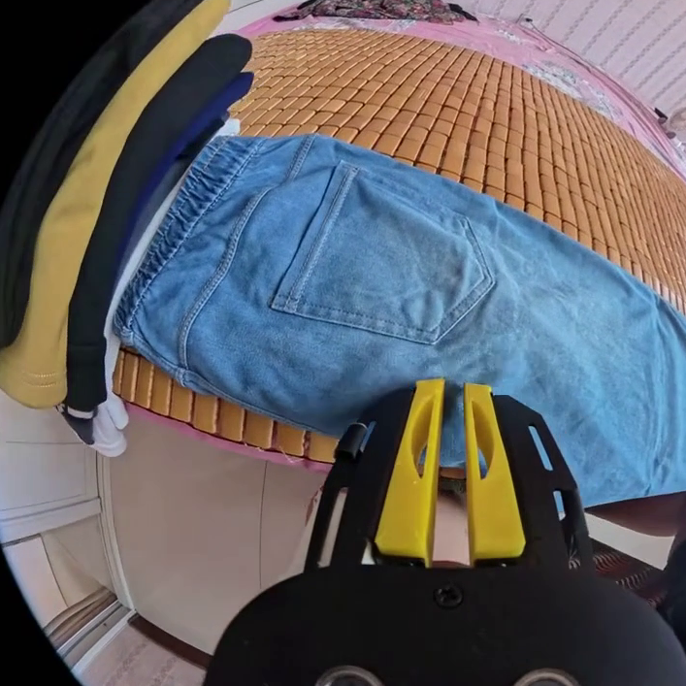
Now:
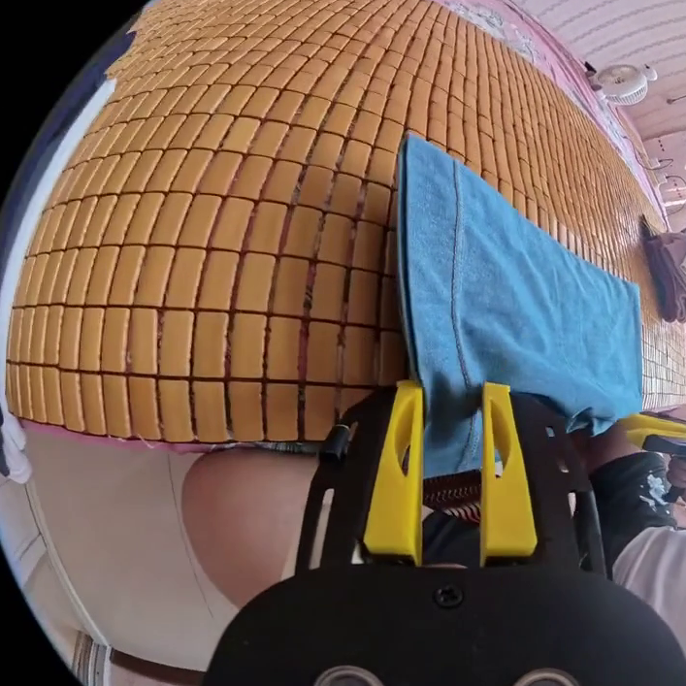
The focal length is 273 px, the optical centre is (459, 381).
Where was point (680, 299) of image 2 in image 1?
out of view
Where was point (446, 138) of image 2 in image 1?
[560, 210]
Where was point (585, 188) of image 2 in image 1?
[680, 245]
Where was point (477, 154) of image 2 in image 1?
[585, 223]
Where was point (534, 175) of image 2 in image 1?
[634, 238]
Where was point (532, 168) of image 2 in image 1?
[632, 231]
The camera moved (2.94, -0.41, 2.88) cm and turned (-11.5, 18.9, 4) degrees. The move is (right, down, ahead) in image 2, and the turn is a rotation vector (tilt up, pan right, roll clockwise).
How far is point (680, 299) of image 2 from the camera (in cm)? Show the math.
In image 1: out of view, so can't triangulate
Depth by eye ≈ 63.9 cm
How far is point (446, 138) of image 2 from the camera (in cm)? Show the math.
In image 1: (560, 210)
Lens distortion: too large to triangulate
Depth by eye ≈ 23.6 cm
